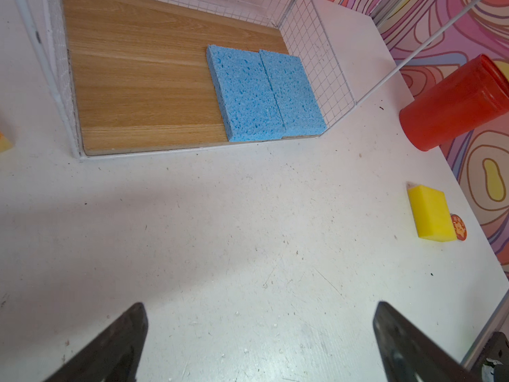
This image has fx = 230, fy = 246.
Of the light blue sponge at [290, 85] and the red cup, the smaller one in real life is the light blue sponge.
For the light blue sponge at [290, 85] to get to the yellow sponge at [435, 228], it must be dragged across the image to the right.
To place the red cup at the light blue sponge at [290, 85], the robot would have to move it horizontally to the left in the image.
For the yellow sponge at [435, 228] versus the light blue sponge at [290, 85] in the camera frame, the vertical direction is down.
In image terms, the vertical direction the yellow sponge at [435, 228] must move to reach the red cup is up.
